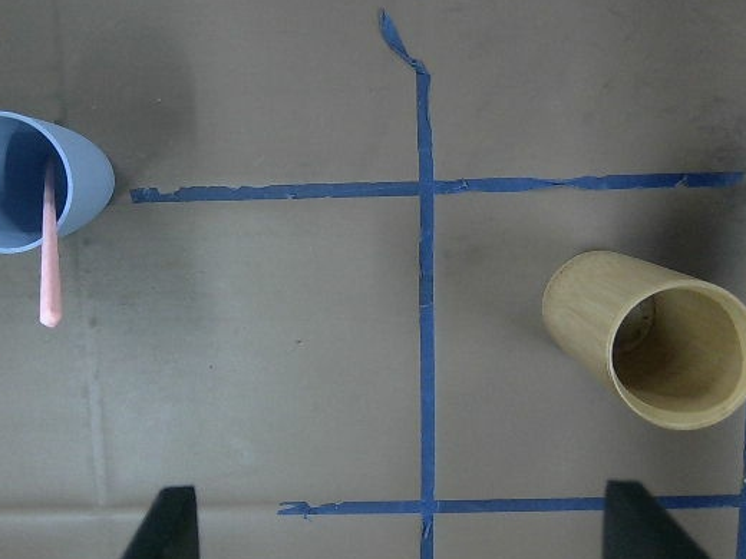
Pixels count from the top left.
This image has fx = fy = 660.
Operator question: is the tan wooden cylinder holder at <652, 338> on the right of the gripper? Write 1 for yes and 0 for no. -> 1
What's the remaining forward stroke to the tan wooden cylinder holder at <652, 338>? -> 301 mm
